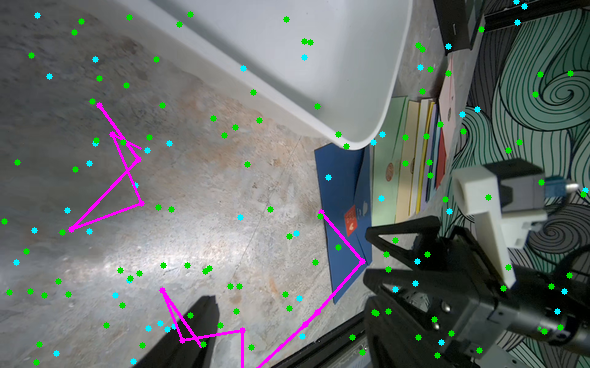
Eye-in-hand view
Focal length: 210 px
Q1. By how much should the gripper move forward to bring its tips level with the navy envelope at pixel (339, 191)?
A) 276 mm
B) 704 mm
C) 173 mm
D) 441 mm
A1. C

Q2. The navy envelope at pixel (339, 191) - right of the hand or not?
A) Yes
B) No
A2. A

